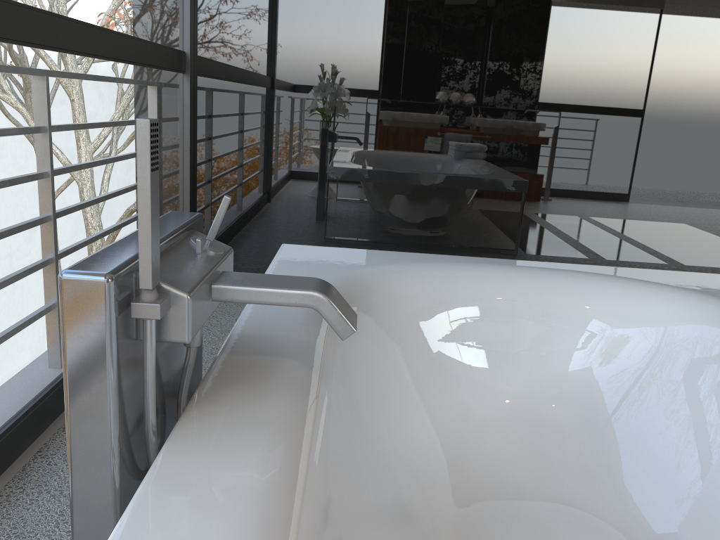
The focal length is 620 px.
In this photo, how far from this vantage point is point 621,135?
9.45 ft

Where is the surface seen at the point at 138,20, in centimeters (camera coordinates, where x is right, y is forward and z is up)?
(-184, 516, 202)

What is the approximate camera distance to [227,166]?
9.60 feet

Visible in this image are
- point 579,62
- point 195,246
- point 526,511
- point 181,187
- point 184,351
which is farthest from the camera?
point 181,187

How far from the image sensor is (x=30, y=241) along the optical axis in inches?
99.5

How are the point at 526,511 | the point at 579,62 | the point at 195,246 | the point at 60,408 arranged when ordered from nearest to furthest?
1. the point at 195,246
2. the point at 526,511
3. the point at 60,408
4. the point at 579,62

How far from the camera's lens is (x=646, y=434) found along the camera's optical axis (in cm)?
151

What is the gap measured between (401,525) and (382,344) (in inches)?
17.3

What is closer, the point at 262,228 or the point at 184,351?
the point at 184,351

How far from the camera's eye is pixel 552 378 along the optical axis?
5.41ft

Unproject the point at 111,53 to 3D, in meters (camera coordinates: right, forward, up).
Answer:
(-0.78, 1.95, 0.66)

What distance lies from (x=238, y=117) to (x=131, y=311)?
2.30 meters

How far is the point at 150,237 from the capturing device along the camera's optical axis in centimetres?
69

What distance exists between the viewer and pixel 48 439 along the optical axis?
5.39 feet

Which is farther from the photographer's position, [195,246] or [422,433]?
[422,433]

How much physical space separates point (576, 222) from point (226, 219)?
168cm

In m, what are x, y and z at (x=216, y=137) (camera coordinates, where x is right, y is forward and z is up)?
(-0.67, 2.90, 0.59)

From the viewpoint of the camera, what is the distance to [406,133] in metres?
2.89

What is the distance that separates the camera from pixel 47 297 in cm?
393

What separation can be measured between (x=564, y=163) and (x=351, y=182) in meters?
1.00

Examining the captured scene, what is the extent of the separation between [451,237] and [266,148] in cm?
98

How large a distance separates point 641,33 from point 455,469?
2224mm

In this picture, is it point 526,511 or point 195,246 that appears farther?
point 526,511
